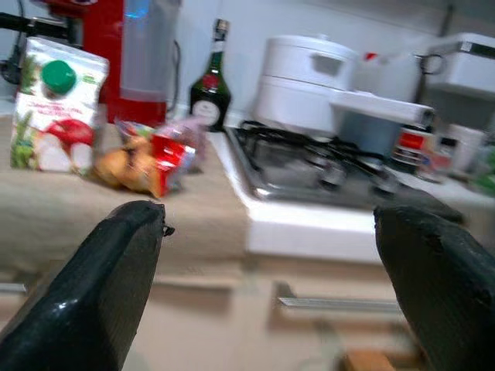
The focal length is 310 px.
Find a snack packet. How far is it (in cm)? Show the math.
Pixel: (63, 80)
Opposite edges: (47, 170), (68, 46)
Size in pixels = √((68 − 47)² + (170 − 46)²) = 126 px
True size ≈ 11.9 cm
Distance from the camera = focal length × true size / size in pixels = 310 × 11.9 / 126 = 29.3 cm
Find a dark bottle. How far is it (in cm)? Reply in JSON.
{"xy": [210, 93], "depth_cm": 68.1}
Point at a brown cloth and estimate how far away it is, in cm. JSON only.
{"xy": [49, 210], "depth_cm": 25.8}
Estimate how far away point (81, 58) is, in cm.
30.0
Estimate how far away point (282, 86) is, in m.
0.59
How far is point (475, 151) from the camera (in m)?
0.72
